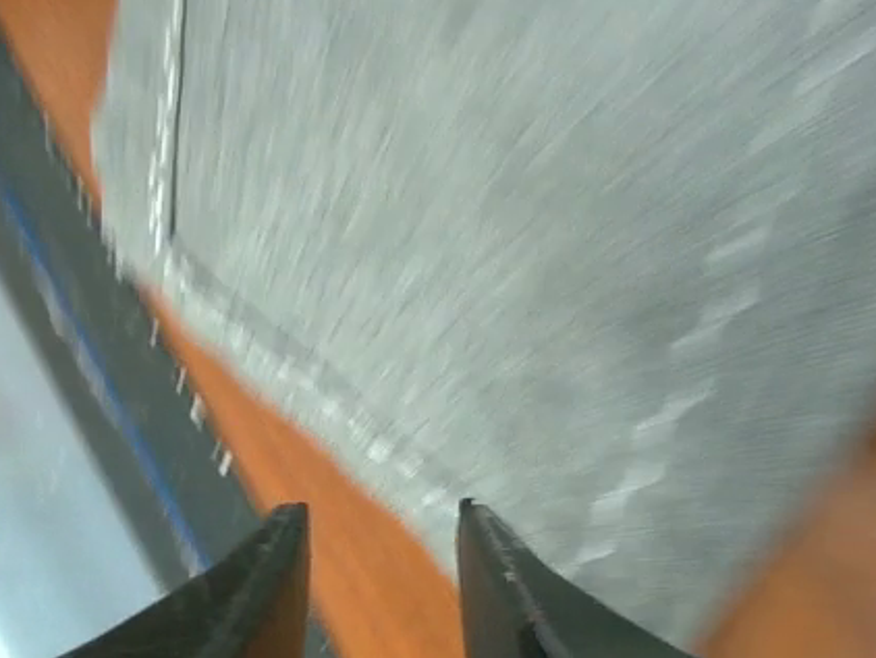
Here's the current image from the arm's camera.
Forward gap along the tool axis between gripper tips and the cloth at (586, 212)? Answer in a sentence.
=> Along where the gripper points, the separation between its tips and the cloth at (586, 212) is 7.0 centimetres.
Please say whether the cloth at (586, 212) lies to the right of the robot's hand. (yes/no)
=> yes
